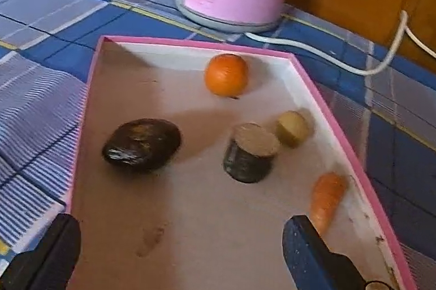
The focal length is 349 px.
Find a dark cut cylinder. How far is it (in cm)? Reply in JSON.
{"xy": [250, 153], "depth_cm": 21.7}
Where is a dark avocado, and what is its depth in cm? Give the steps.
Pixel: (142, 145)
Edges: (104, 145), (179, 145)
Span in the image = 179 - 104 = 75 px
Actual span ≈ 4.7 cm
Depth = focal length * actual span / span in the image = 349 * 4.7 / 75 = 21.9 cm
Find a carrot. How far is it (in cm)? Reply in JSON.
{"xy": [327, 196], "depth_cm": 21.1}
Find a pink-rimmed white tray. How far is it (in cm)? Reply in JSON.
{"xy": [211, 275], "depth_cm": 17.9}
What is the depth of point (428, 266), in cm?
20.0
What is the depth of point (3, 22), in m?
0.374
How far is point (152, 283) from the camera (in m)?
0.171
